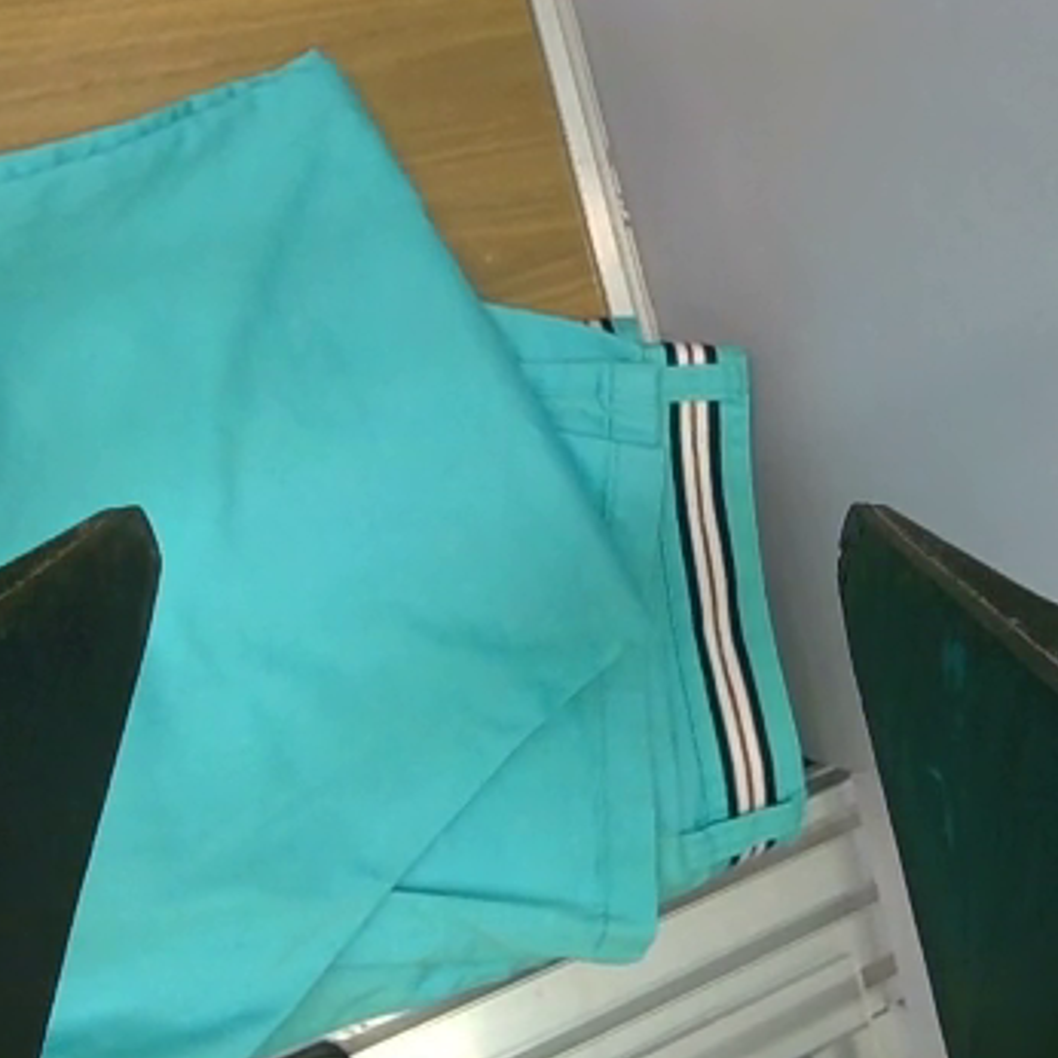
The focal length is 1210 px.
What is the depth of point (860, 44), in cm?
35.6
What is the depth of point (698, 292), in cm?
45.9
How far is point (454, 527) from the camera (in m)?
0.386
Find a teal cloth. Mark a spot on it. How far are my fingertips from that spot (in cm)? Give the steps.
Where the fingertips would meet: at (491, 535), depth ≈ 14.9 cm
Teal cloth: at (420, 775), depth ≈ 37.5 cm
Ahead = object depth − fingertip depth = 37.5 − 14.9 = 22.6 cm
Right of the fingertips ≈ -3.2 cm
Down from the fingertips ≈ 10.5 cm
Straight-line distance = √(ahead² + right² + down²) = √(22.6² + (-3.2)² + 10.5²) = 25.1 cm
